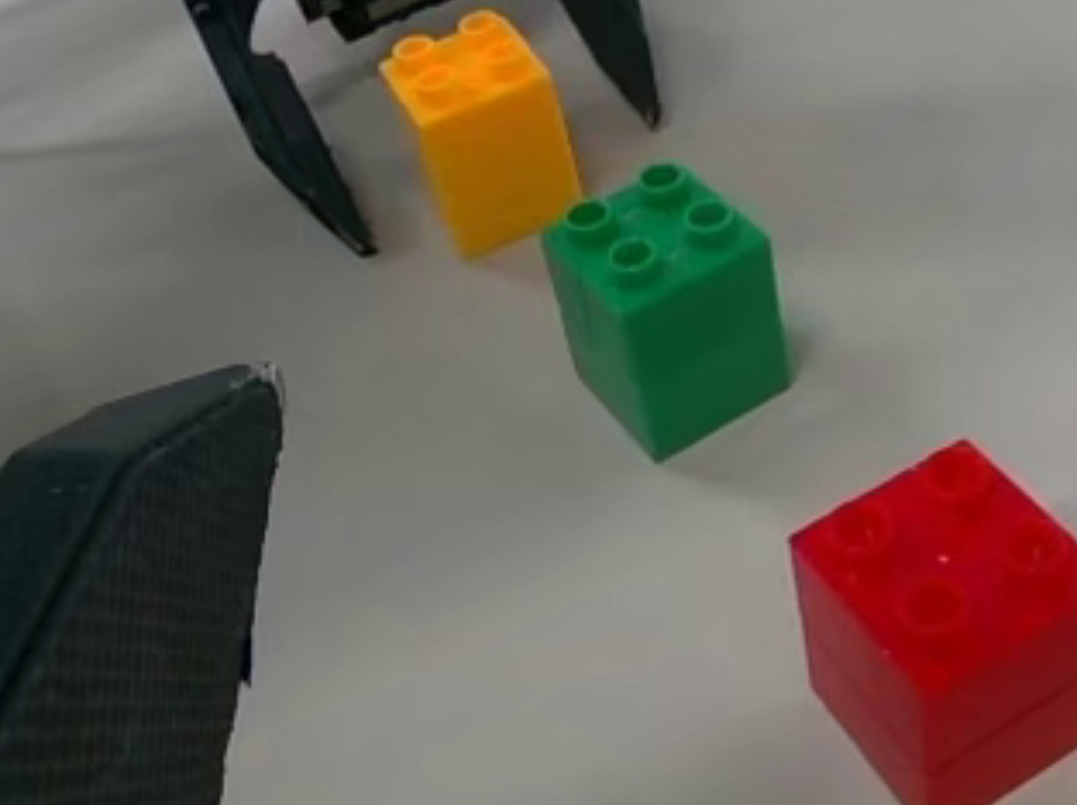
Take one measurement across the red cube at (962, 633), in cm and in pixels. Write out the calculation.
Actual span ≈ 4.5 cm
Endpoints: (867, 489), (1052, 767)
Span in the image = √((1052 − 867)² + (767 − 489)²) = 334 px
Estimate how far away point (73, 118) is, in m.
0.378
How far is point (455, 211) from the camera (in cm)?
28.9
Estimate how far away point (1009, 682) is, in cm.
16.6
